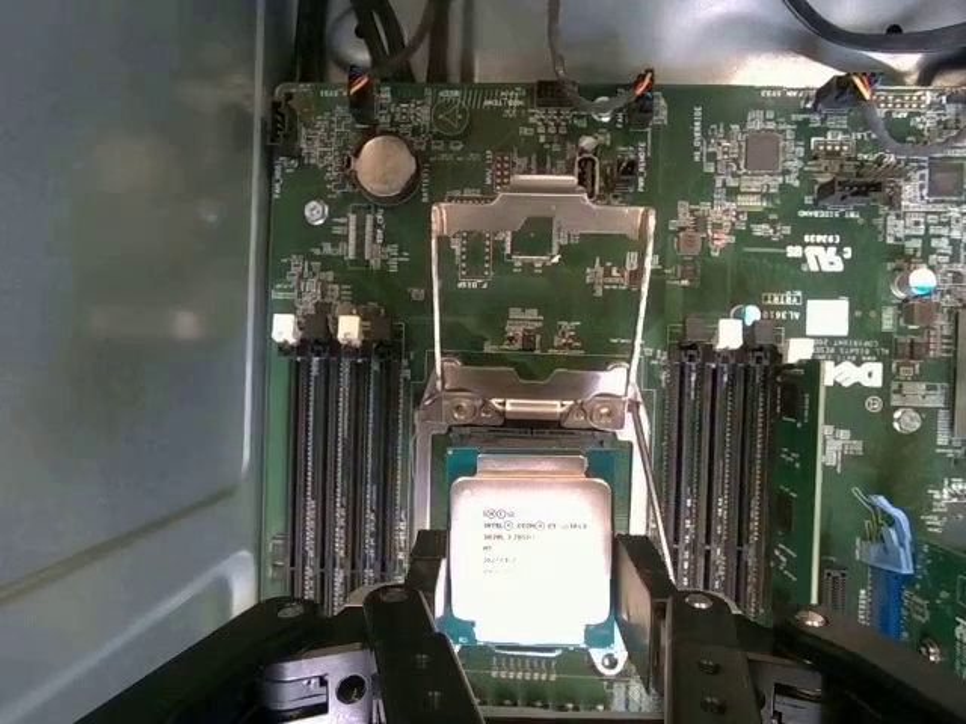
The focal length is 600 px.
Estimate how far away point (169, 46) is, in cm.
14.1
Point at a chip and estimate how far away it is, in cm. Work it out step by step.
Location: (762, 147)
Edge pixels: (762, 133), (762, 171)
Apparent size = 171 − 133 = 38 px
Physical size ≈ 1.2 cm
Depth = focal length × physical size / apparent size = 600 × 1.2 / 38 = 18.9 cm
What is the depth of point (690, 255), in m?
0.193
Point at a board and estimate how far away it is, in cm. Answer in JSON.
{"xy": [732, 166], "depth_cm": 19.2}
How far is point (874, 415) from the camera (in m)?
0.191
